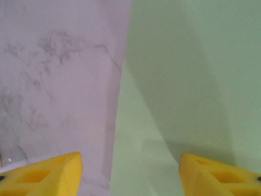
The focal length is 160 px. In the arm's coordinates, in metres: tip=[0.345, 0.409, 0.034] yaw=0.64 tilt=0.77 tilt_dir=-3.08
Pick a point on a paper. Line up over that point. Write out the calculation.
Paper: at (183, 82)
Where the gripper would land: (150, 151)
Gap right in the image: about 0.023 m
Gap up in the image: about 0.045 m
Image right, in the arm's axes = (cos(yaw), sin(yaw)) = (cos(0.64), sin(0.64)) = (0.802, 0.597)
Image up, in the arm's axes = (-sin(yaw), cos(yaw)) = (-0.597, 0.802)
Move = gap right * image right + gap up * image up = 0.023 * (0.802, 0.597) + 0.045 * (-0.597, 0.802) = (-0.008, 0.050) m
New position = tip + move = (0.345, 0.409) + (-0.008, 0.050) = (0.337, 0.459) m
Distance to move = sqrt((-0.008)^2 + 0.050^2) = 0.051 m
Already lined up (within 0.02 m)? 0.051 >= 0.02, so no
